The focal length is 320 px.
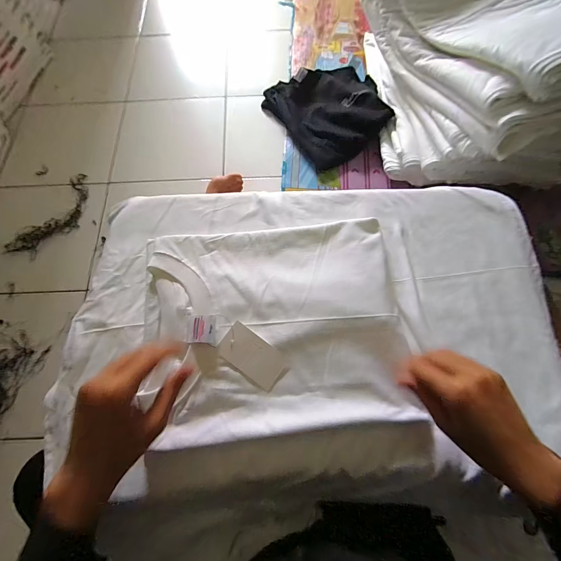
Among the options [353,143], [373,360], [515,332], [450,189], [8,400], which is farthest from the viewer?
[353,143]

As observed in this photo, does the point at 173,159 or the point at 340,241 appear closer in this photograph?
the point at 340,241

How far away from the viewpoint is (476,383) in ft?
0.902

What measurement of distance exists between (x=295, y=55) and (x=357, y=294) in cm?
96.7

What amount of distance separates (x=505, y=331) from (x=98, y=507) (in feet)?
1.592

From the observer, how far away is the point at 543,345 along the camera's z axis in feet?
1.344

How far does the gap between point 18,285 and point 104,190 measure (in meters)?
0.305

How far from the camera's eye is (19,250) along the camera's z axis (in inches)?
30.15

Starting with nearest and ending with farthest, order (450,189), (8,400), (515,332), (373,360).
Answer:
(373,360) → (515,332) → (450,189) → (8,400)

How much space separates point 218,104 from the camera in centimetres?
104.8

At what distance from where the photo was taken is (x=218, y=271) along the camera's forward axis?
1.376 feet

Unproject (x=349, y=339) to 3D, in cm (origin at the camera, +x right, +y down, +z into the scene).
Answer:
(8.3, 7.1, 38.2)

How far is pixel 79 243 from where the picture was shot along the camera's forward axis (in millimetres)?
768

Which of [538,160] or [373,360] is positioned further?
[538,160]

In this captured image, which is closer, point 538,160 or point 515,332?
point 515,332

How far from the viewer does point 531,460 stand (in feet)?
0.867

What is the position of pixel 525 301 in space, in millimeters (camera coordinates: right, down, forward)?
(338, 29, 436)

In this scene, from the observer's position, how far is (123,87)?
0.993m

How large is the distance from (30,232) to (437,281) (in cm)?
89.4

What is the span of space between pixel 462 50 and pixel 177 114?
789mm

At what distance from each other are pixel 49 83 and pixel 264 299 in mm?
1111

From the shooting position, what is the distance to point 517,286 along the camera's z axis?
1.458 ft

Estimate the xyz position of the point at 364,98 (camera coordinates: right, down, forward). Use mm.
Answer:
(229, -499, 869)
